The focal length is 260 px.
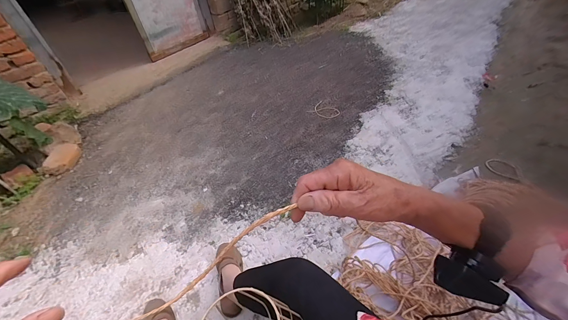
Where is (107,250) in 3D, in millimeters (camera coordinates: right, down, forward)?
(-713, 363, 1051)

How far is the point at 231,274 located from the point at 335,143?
2.844 ft

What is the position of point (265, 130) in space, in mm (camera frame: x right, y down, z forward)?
(-109, -178, 1564)

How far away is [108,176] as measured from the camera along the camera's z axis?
137.5 cm

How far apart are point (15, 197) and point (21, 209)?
0.100 meters

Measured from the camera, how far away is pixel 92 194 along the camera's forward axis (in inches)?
50.61

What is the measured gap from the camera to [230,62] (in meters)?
2.379

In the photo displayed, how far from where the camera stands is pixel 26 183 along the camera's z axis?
134.6 cm

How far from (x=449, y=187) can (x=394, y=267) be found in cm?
52.0

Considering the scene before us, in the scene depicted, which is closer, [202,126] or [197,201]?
[197,201]

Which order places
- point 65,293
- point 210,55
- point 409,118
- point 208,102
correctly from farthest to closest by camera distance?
point 210,55
point 208,102
point 409,118
point 65,293

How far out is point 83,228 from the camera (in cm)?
114.5

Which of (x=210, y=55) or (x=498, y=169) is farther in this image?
(x=210, y=55)

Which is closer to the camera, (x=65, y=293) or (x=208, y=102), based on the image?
(x=65, y=293)

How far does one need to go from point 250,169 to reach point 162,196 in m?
0.437

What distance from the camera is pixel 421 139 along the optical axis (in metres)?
1.408

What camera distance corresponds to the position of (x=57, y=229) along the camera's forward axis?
1.161 meters

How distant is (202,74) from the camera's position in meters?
2.209

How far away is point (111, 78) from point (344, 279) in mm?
2455

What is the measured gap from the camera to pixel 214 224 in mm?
1089

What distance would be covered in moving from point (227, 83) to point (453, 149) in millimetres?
1604

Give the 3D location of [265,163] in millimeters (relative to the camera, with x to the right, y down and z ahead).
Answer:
(-93, 18, 1336)

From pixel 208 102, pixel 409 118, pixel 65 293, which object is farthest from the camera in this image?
pixel 208 102
